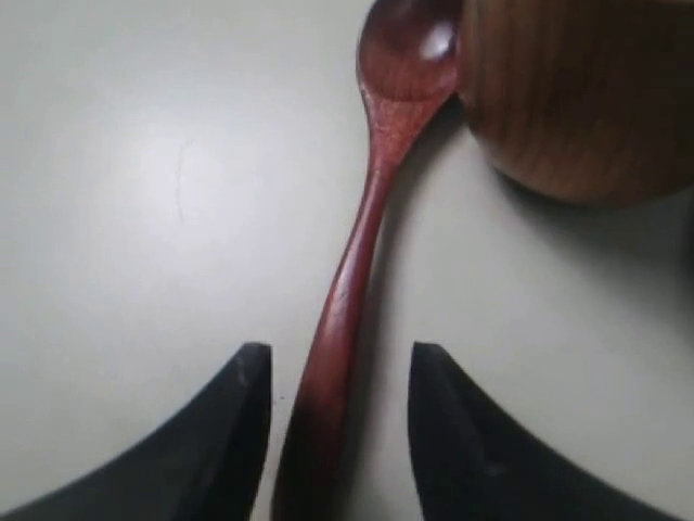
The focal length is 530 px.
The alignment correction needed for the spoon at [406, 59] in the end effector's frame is 22 mm right and 65 mm up.
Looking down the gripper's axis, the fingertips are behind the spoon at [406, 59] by 85 mm.
